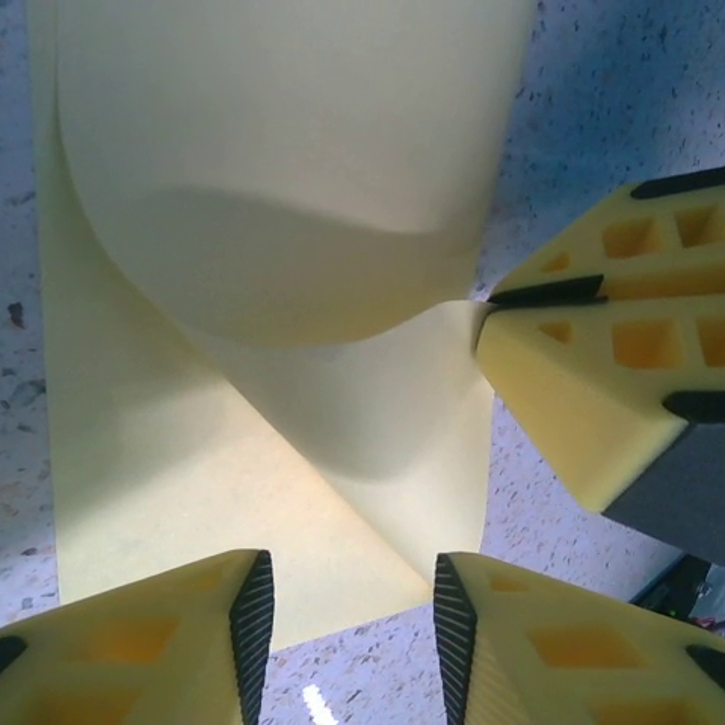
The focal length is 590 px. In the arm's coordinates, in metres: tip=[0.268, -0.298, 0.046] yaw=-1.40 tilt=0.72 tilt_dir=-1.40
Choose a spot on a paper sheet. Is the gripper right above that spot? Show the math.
Paper sheet: at (364, 476)
Going straight down, the gripper lands at: (236, 472)
Gap right in the picture ≈ 0.027 m
Gap up in the picture ≈ -0.010 m
Picture right, in the arm's axes = (cos(yaw), sin(yaw)) = (cos(-1.40), sin(-1.40)) = (0.170, -0.985)
Picture up, in the arm's axes = (-sin(yaw), cos(yaw)) = (0.985, 0.170)
Move = gap right · picture right + gap up · picture up = 0.027 · (0.170, -0.985) + (-0.010) · (0.985, 0.170) = (-0.005, -0.028) m
Target = tip + move = (0.268, -0.298) + (-0.005, -0.028) = (0.263, -0.326) m
Length of the move = √((-0.005)² + (-0.028)²) = 0.028 m
Lined up (within 0.02 m)? 0.028 ≥ 0.02, so no
